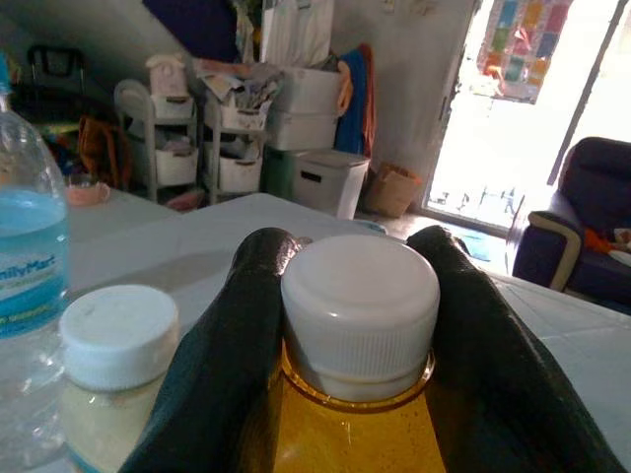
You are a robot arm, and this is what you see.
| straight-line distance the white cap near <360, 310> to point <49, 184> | 186 millimetres |
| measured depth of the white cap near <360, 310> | 61 millimetres |
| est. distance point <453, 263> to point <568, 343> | 445 millimetres |
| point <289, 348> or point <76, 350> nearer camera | Point <289, 348> |
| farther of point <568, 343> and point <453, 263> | Point <568, 343> |
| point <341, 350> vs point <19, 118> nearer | Point <341, 350> |
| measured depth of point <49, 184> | 187 millimetres |
